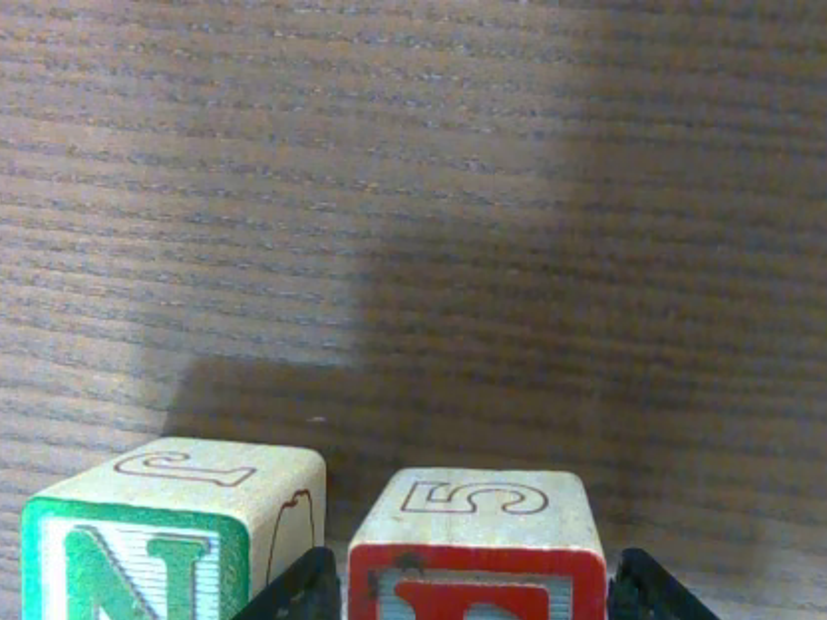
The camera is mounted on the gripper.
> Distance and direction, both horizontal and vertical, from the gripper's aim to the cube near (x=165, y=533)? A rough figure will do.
Left: 4 centimeters / up: 2 centimeters.
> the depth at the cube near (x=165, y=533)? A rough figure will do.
8 centimeters.
